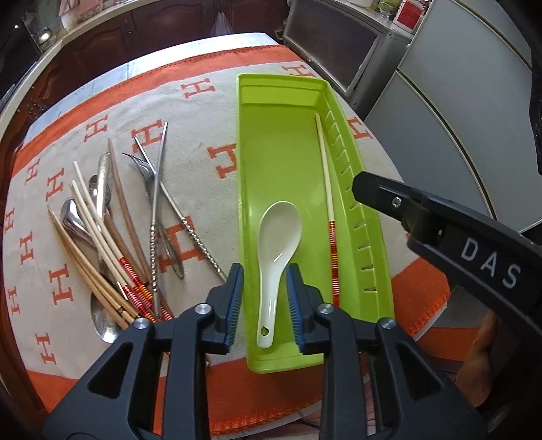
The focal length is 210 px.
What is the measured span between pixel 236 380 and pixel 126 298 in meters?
0.125

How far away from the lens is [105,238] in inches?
6.24

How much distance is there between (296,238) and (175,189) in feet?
0.429

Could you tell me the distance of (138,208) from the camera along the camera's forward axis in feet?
0.623

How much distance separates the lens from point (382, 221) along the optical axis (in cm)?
21.2

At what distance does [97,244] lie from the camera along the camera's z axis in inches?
6.00

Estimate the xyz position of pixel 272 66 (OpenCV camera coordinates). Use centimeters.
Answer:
(1.2, -25.4, 29.9)

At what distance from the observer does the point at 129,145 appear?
21.6 cm

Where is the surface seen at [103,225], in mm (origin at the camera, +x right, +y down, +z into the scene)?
(-161, 13, 161)

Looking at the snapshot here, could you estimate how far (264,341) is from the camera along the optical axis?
0.139 m

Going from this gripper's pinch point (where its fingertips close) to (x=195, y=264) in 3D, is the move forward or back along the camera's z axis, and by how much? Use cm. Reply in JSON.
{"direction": "forward", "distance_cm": 4.8}

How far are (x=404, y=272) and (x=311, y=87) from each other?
25.7cm

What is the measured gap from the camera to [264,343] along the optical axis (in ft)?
0.455

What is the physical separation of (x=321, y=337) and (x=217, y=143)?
21.9cm

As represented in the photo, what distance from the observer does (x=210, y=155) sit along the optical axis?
22.0 cm

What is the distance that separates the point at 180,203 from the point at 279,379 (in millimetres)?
196

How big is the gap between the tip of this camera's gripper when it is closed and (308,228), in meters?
0.082

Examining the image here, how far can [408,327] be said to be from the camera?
170 mm

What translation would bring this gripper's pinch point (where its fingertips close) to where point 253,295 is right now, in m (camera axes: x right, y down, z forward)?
(-0.009, 0.033, 0.030)

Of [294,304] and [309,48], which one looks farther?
[309,48]

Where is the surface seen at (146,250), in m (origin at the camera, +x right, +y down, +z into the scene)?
(-0.115, 0.037, 0.176)

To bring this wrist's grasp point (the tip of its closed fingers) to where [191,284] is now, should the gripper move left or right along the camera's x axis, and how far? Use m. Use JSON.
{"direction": "left", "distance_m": 0.067}

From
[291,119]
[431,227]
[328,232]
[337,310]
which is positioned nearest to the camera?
[431,227]

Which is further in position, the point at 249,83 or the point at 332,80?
the point at 332,80

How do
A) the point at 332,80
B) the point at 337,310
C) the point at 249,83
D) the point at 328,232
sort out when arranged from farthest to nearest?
the point at 332,80, the point at 249,83, the point at 328,232, the point at 337,310

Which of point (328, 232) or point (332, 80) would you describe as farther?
point (332, 80)

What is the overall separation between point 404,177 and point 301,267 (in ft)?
1.847
